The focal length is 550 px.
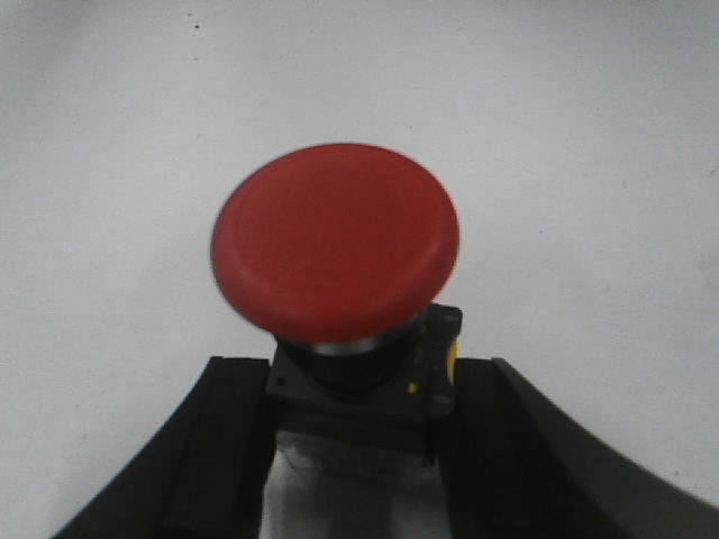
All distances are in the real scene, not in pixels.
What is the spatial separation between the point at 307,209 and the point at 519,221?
0.119 m

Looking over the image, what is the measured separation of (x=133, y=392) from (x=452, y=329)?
0.315ft

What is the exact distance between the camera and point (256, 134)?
0.224 metres

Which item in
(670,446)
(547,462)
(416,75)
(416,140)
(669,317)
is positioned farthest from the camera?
(416,75)

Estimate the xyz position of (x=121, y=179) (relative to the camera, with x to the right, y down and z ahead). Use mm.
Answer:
(-88, -27, 210)

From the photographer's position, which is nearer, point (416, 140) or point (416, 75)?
point (416, 140)

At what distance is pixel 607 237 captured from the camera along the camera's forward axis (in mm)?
181

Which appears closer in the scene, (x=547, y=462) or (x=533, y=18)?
(x=547, y=462)

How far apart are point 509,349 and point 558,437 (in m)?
0.076

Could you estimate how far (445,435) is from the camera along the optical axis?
10.2 centimetres

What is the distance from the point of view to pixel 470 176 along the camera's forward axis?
202 mm

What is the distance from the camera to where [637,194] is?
0.193 metres

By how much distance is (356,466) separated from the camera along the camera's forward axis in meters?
0.119

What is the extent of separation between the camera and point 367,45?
26.3 centimetres

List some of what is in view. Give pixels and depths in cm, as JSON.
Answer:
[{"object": "red button", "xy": [334, 240], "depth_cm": 8.1}]

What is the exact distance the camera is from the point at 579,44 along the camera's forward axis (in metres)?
0.252

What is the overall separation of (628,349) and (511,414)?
0.078 m

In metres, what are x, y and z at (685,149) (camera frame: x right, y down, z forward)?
(0.122, -0.038, 0.207)
